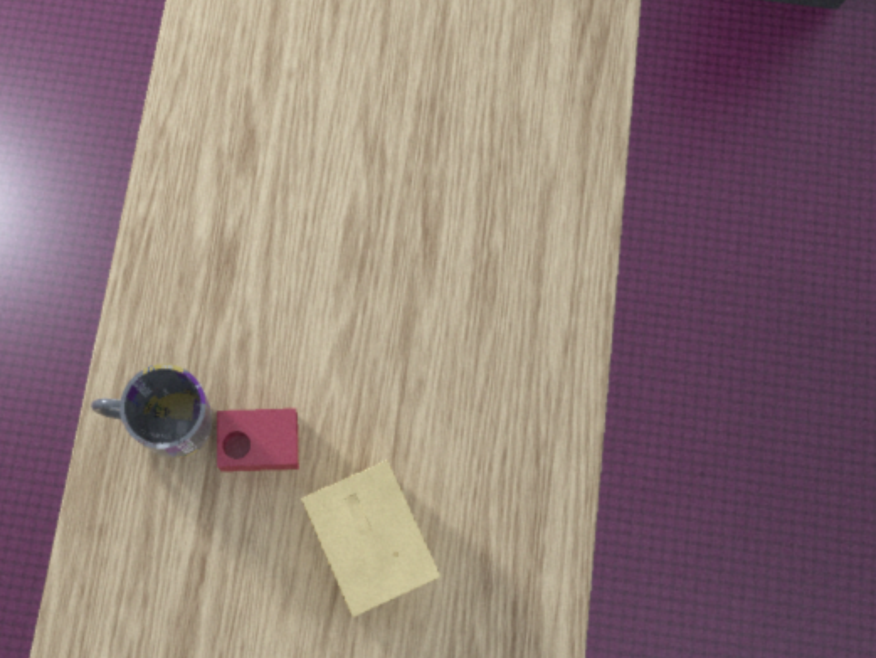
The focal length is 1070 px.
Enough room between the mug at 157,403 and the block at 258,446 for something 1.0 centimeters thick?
no
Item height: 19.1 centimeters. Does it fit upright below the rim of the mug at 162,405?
no
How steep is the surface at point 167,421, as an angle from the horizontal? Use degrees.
about 0°
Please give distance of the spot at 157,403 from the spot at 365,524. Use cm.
about 24.7 centimeters
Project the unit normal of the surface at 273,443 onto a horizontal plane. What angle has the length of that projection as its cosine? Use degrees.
about 90°
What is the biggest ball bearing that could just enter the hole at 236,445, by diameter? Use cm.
about 2.7 centimeters
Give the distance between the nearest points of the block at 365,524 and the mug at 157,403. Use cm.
about 11.1 centimeters
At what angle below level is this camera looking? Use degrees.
about 74°
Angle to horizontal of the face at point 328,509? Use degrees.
about 0°
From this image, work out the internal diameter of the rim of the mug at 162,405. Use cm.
about 7.0 centimeters
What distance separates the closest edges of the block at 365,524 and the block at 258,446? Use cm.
about 3.4 centimeters
